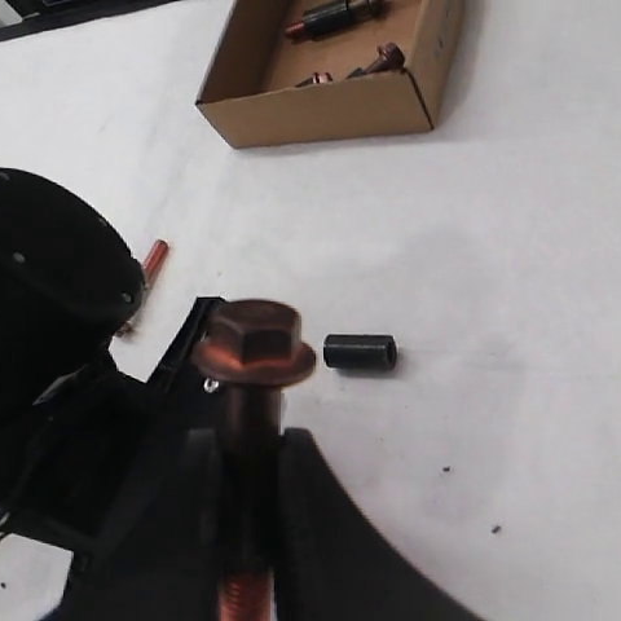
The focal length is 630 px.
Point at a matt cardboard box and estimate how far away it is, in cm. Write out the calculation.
Position in the image: (252, 102)
Edges: (208, 73), (448, 73)
Size in the image = 448 − 208 = 240 px
True size ≈ 14.9 cm
Depth = focal length × true size ÷ size in the image = 630 × 14.9 ÷ 240 = 39.1 cm
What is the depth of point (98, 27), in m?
0.612
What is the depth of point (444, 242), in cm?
33.4
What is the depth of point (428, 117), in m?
0.362
